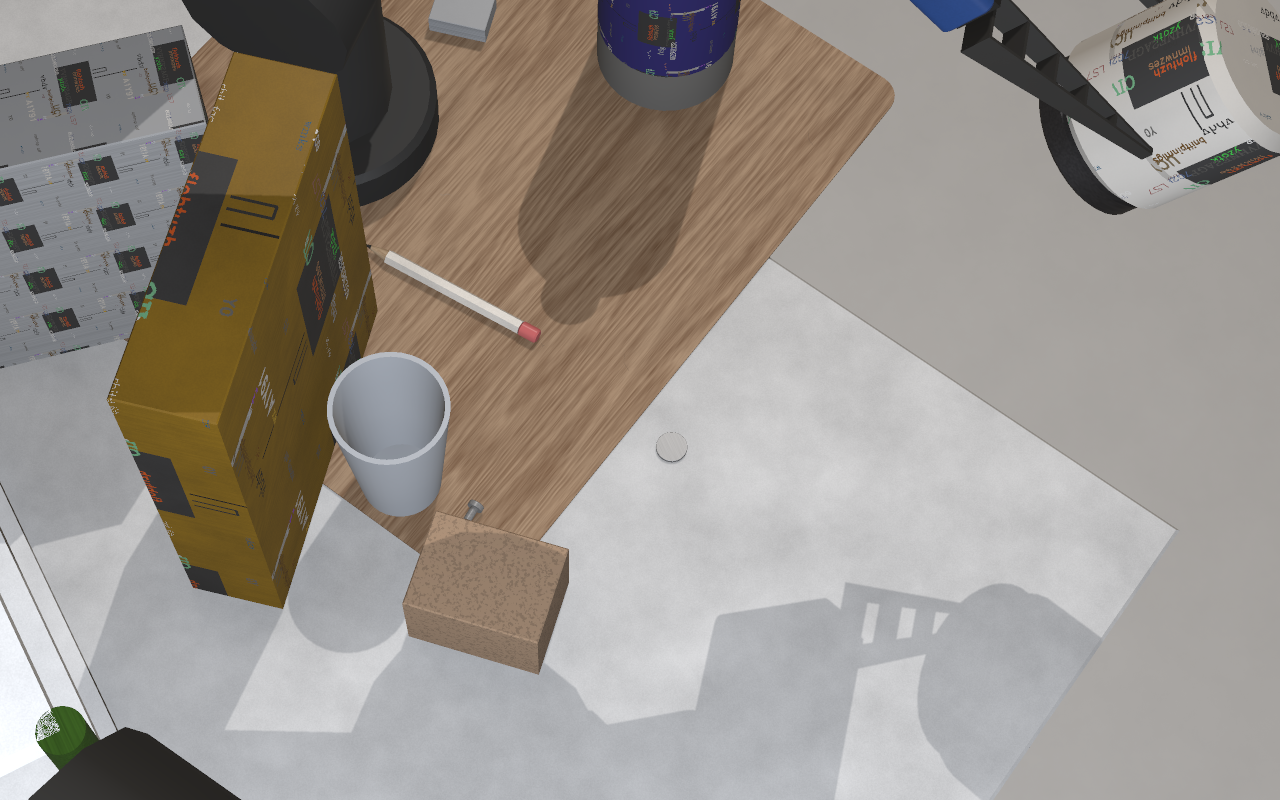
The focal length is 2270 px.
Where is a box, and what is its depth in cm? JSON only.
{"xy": [486, 592], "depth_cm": 124.1}
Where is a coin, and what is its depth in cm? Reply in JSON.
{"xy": [671, 447], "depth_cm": 134.2}
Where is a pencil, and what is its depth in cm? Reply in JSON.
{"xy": [458, 294], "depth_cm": 137.0}
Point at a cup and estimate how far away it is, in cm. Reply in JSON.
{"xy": [392, 426], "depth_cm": 131.5}
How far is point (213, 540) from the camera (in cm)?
120.9
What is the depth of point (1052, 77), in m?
1.01
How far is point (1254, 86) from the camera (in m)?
1.04
